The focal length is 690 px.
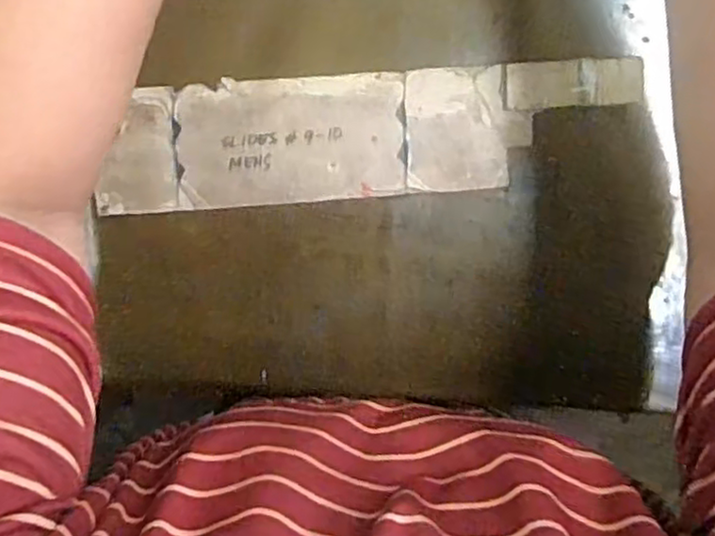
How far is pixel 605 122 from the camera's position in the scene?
41.9 cm

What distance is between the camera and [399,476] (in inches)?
12.39

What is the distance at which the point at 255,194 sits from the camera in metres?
0.419

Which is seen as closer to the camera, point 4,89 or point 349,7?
point 4,89

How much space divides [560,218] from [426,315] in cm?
10.2

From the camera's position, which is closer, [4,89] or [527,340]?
[4,89]

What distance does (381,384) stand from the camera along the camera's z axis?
435 millimetres

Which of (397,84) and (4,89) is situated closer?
(4,89)

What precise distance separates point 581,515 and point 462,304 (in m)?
0.166

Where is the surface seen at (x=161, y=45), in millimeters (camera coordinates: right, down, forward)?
(-115, -130, 402)

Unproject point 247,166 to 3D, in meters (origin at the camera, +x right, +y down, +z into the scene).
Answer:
(-0.066, -0.061, 0.416)

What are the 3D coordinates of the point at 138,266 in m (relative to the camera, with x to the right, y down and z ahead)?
(-0.135, -0.001, 0.427)

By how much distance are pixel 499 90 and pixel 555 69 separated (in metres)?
0.034

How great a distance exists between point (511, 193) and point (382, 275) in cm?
9.4

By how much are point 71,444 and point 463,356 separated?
0.802 feet

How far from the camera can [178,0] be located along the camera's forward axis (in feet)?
1.298

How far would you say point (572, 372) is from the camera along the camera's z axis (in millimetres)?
438

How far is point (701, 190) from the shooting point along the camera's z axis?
332 millimetres

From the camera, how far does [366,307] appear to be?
1.423ft

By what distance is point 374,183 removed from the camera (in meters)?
0.421

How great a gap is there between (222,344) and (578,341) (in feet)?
0.733
